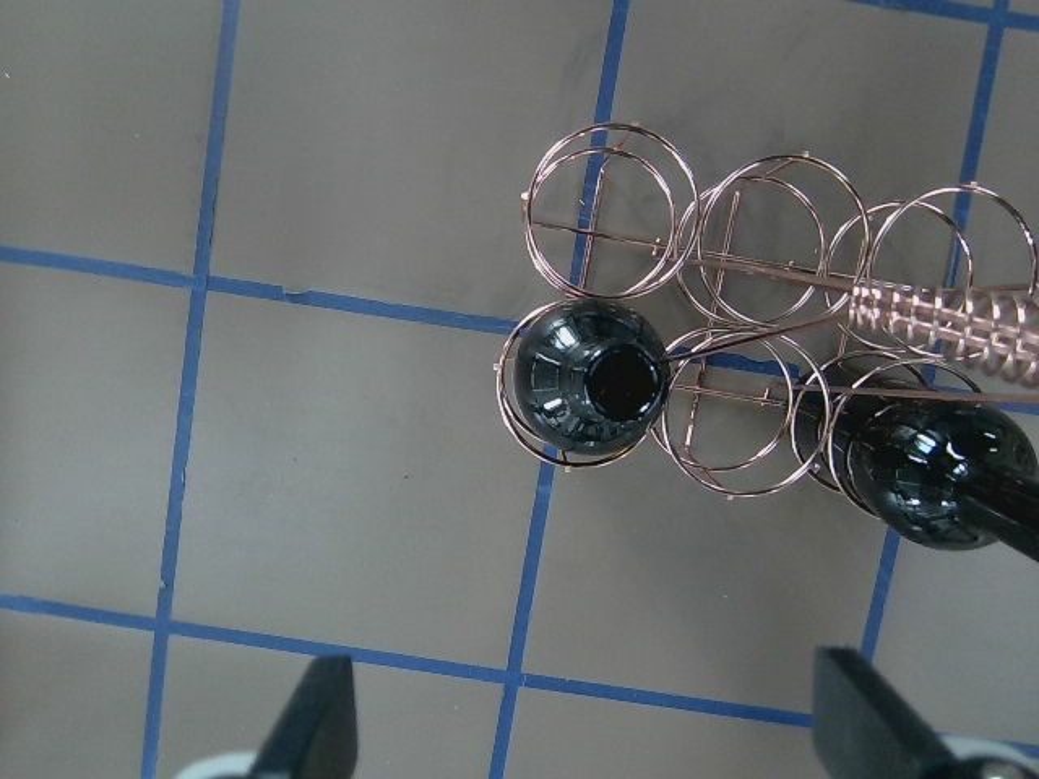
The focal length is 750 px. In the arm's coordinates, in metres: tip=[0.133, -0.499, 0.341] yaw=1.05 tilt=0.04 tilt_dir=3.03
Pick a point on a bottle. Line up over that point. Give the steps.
Bottle: at (593, 374)
Going straight down, the gripper lands at: (551, 447)
Offset right in the picture ≈ 0.010 m
Offset up in the picture ≈ 0.059 m
Picture right, in the arm's axes = (cos(yaw), sin(yaw)) = (cos(1.05), sin(1.05)) = (0.498, 0.867)
Picture up, in the arm's axes = (-sin(yaw), cos(yaw)) = (-0.867, 0.498)
Move = offset right * picture right + offset up * picture up = 0.010 * (0.498, 0.867) + 0.059 * (-0.867, 0.498) = (-0.046, 0.038) m
New position = tip + move = (0.133, -0.499) + (-0.046, 0.038) = (0.087, -0.461) m
Length of the move = sqrt((-0.046)^2 + 0.038^2) = 0.060 m
Lined up to begin with (within 0.02 m)? 0.060 >= 0.02, so no
